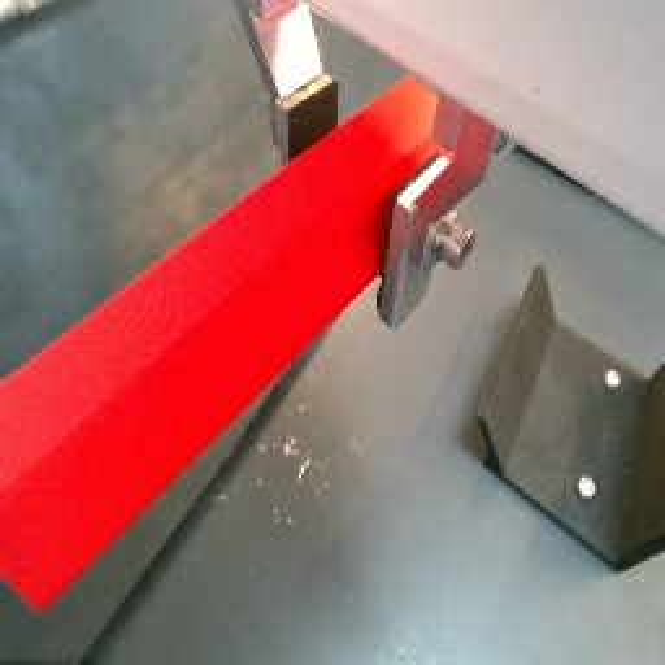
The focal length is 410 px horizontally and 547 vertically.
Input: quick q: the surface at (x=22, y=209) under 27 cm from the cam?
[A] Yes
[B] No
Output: A
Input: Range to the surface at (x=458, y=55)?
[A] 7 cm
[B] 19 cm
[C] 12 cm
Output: A
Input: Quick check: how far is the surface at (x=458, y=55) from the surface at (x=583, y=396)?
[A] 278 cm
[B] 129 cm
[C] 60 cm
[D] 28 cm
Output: D
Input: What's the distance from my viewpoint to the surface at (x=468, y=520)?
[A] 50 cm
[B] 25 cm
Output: B
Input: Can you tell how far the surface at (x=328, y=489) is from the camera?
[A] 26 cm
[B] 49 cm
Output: A
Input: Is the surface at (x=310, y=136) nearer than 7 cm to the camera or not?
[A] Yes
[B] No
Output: B
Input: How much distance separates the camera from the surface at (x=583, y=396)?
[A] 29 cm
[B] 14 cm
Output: A
